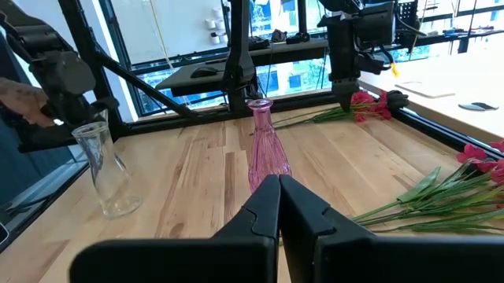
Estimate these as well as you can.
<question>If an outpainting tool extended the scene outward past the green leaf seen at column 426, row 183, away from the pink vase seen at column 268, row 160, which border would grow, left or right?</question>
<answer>right</answer>
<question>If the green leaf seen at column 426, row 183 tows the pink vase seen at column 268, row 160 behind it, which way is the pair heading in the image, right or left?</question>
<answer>right</answer>
